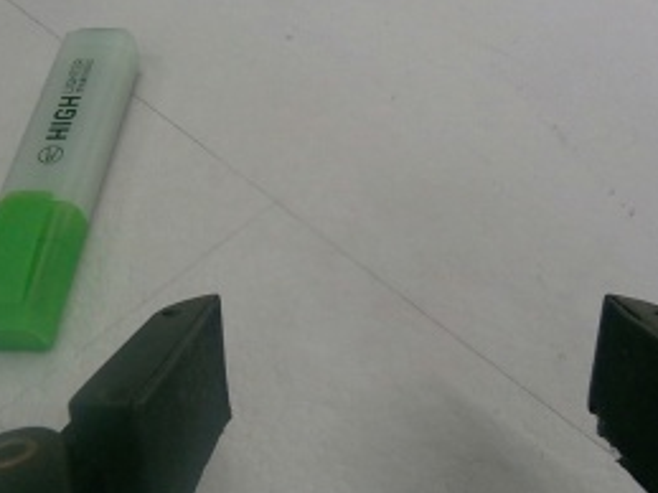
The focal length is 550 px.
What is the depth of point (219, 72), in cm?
20.0
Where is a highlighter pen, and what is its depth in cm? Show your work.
Pixel: (6, 306)
Opposite edges: (8, 174), (93, 208)
Span in pixels = √((93 - 8)² + (208 - 174)²) = 92 px
Actual span ≈ 2.4 cm
Distance from the camera = focal length · actual span / span in pixels = 550 · 2.4 / 92 = 14.3 cm
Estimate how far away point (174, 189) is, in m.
0.170
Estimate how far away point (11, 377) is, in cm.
13.7
